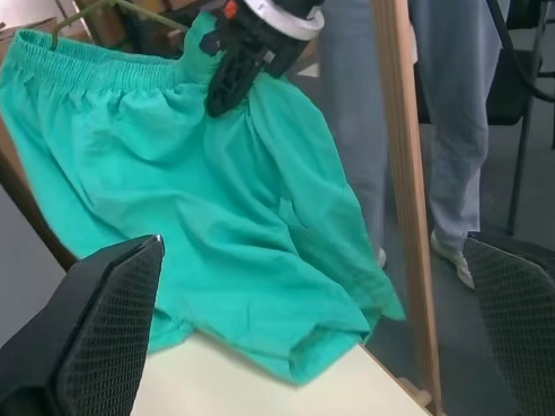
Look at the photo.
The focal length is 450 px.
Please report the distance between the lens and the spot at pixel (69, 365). 61 millimeters
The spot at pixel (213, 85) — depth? 325 millimeters
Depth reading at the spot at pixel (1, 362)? 62 millimeters
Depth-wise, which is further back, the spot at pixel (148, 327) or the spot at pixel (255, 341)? the spot at pixel (255, 341)
